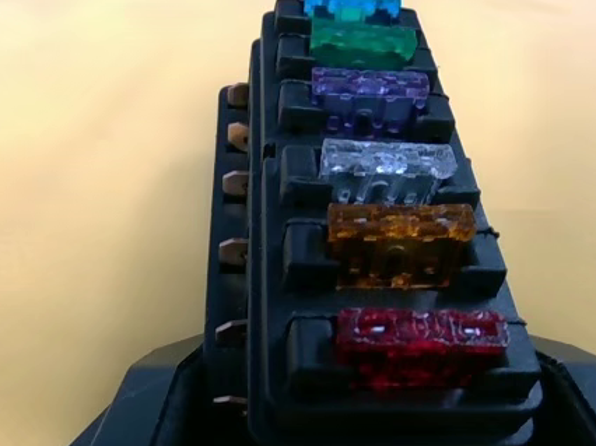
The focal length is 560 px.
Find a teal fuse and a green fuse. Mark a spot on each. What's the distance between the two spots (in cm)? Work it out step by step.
Teal fuse: pixel (342, 3), depth ≈ 11.4 cm
Green fuse: pixel (339, 44), depth ≈ 10.7 cm
Difference in the image plane ≈ 1.2 cm
Depth difference = 11.4 - 10.7 = 0.7 cm
Total distance = sqrt(difference in the image plane^2 + depth difference^2) = sqrt(1.2^2 + 0.7^2) = 1.4 cm
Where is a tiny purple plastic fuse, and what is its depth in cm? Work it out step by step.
Pixel: (370, 104)
Edges: (312, 100), (424, 105)
Apparent size = sqrt((424 - 312)^2 + (105 - 100)^2) = 112 px
Physical size ≈ 2.0 cm
Distance = focal length * physical size / apparent size = 560 * 2.0 / 112 = 10.0 cm
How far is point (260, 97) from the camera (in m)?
0.107
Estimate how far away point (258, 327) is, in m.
0.074
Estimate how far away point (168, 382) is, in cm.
7.1
